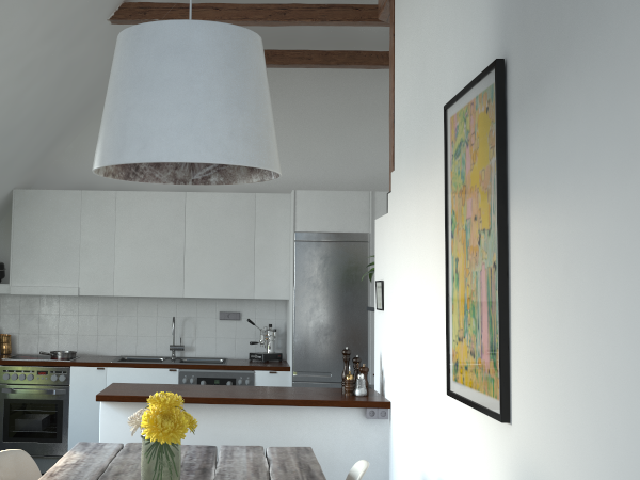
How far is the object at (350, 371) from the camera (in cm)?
574.7
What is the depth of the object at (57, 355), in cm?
816.5
